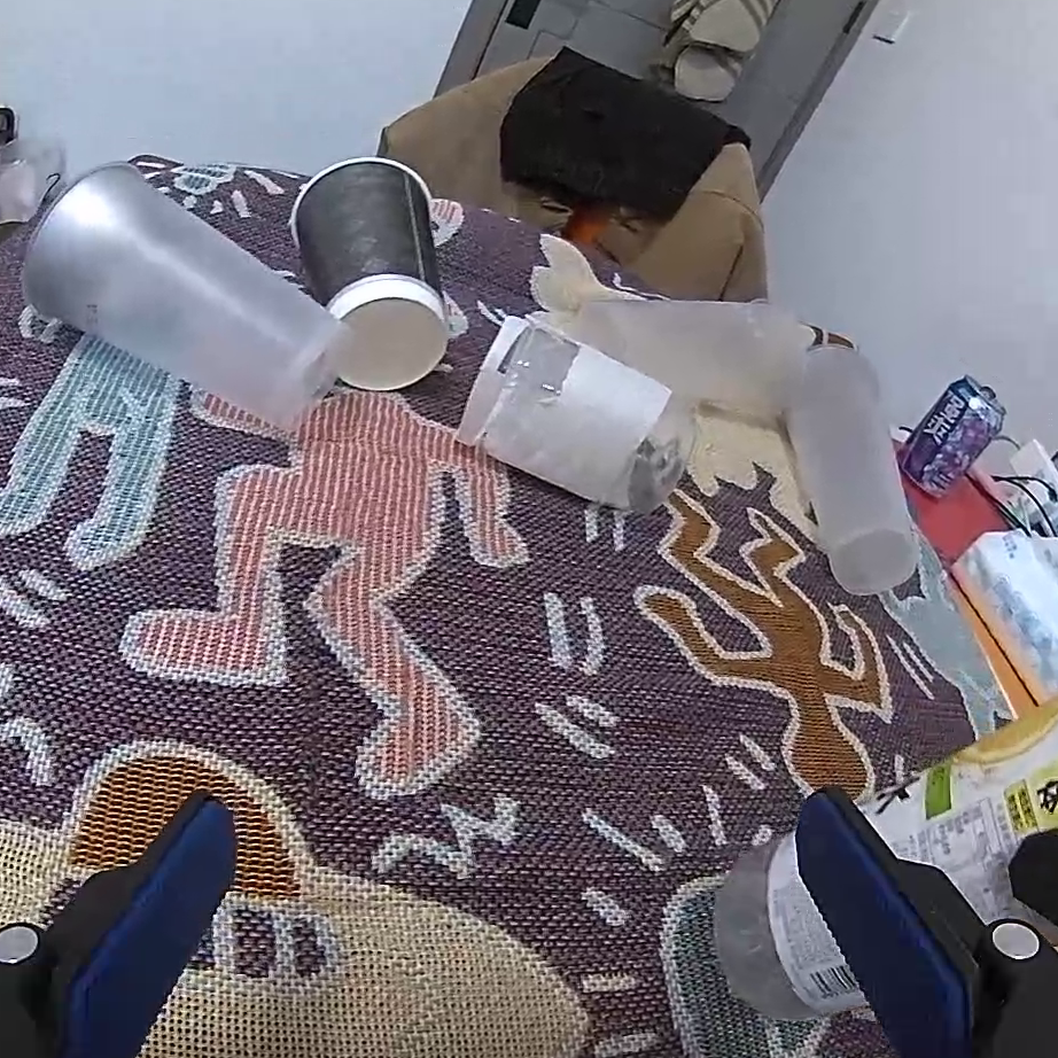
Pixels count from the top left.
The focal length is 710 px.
The frosted tumbler appears at a camera distance of 26.3 centimeters.
A grasp on the white-wrapped cup seen at x=583, y=426 requires a jaw opening of about 6.7 centimeters.
In terms of distance to the camera, between the white-wrapped cup seen at x=583, y=426 and the cloth the larger belongs to the white-wrapped cup.
Taking depth into account, the dark paper cup seen at x=371, y=264 and the white-wrapped cup seen at x=583, y=426 are 13.2 centimeters apart.
distance from the frosted tumbler seen at x=181, y=294 to the cloth seen at x=397, y=667 is roughly 18.9 centimeters
